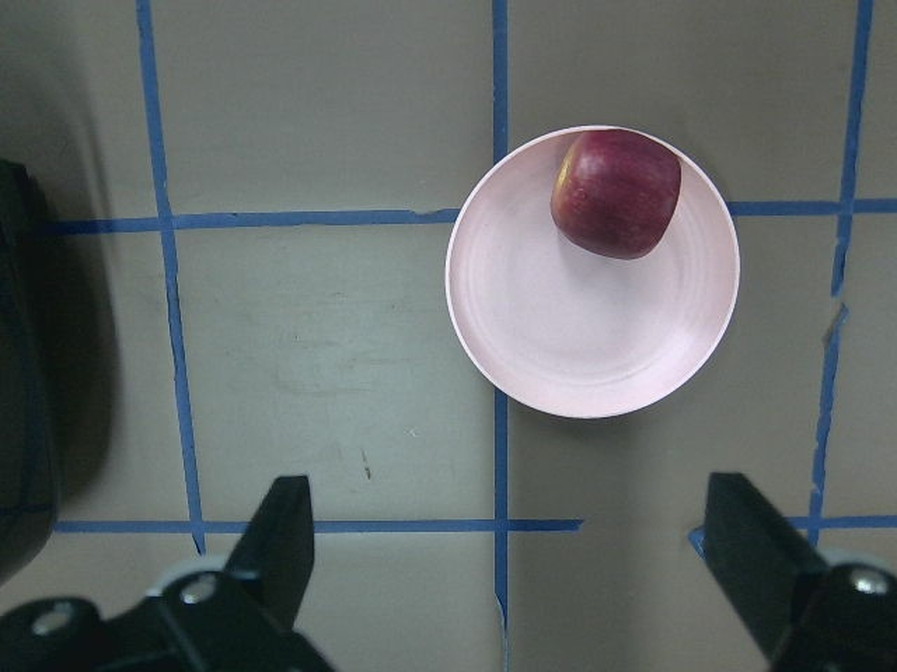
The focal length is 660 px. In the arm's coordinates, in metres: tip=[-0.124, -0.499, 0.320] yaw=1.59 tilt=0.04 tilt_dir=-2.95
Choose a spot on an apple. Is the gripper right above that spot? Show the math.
Apple: pixel (614, 196)
Going straight down, the gripper lands at: (489, 313)
Gap right in the image: about 0.072 m
Gap up in the image: about 0.079 m
Image right, in the arm's axes = (cos(yaw), sin(yaw)) = (cos(1.59), sin(1.59)) = (-0.019, 1.000)
Image up, in the arm's axes = (-sin(yaw), cos(yaw)) = (-1.000, -0.019)
Move = gap right * image right + gap up * image up = 0.072 * (-0.019, 1.000) + 0.079 * (-1.000, -0.019) = (-0.080, 0.070) m
Goal = tip + move = (-0.124, -0.499) + (-0.080, 0.070) = (-0.204, -0.429) m
Length of the move = sqrt((-0.080)^2 + 0.070^2) = 0.106 m
Lined up (within 0.02 m)? 0.106 >= 0.02, so no
